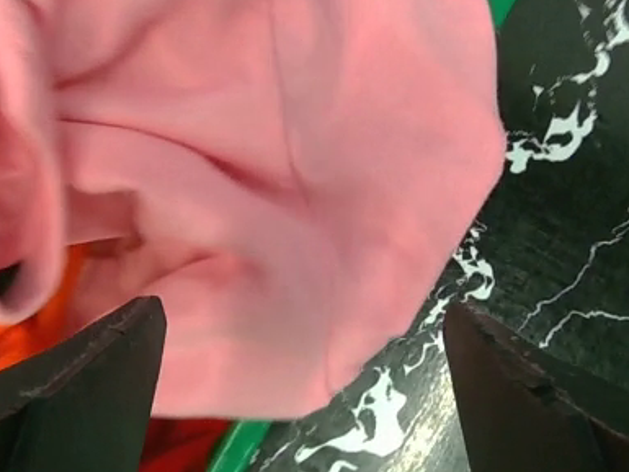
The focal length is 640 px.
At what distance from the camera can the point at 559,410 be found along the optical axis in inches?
3.42

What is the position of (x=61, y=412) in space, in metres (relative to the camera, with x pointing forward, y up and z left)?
(0.090, -0.025, 0.036)

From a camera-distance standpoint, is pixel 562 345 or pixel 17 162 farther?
pixel 562 345

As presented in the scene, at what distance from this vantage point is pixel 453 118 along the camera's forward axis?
0.623 feet

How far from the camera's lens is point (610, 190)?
272 millimetres

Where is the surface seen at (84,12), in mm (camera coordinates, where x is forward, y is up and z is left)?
(172, 61, 63)

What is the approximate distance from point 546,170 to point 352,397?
13.0 cm

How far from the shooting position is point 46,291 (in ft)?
0.58

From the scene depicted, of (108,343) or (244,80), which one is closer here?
(108,343)

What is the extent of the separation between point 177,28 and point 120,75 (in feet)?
0.07

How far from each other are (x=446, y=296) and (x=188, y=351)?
0.13 m

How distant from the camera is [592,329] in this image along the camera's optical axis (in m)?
0.27

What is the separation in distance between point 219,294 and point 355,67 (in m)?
0.08

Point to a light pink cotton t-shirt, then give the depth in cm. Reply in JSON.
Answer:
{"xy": [244, 87], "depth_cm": 18.6}

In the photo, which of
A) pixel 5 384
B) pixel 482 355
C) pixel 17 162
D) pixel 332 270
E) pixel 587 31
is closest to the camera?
pixel 5 384

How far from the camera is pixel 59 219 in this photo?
0.17 m

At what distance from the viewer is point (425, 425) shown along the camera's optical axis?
0.28 meters

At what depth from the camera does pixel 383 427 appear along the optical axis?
0.927ft
